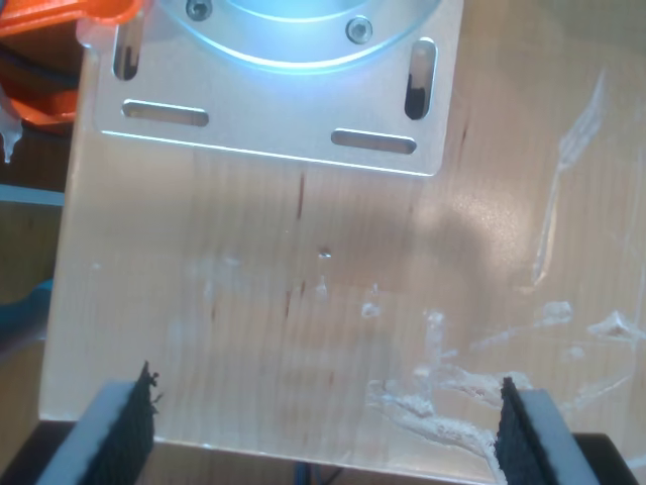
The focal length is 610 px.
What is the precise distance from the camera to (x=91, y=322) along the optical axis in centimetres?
23.2

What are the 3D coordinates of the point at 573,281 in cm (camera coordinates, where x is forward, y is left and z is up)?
(23.2, -9.1, -1.6)

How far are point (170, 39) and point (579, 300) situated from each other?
17.8cm

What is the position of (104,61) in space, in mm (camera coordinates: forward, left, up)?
(222, 81, 64)

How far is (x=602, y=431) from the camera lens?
23.5cm

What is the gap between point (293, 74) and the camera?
0.729 ft

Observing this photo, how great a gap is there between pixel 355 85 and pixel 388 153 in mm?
27

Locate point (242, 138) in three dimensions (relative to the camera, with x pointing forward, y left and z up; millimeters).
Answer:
(224, 32, 37)

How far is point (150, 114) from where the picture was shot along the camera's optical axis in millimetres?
225

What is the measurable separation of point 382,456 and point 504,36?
163mm

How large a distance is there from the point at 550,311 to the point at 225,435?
0.430 feet

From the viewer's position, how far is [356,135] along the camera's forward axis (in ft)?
0.736

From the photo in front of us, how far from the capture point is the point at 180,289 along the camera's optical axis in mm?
231

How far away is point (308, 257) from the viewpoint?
231mm

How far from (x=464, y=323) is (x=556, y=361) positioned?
37 millimetres

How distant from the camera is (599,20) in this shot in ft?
0.753

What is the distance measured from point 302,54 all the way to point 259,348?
0.108 m

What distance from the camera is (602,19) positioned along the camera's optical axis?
0.229 meters
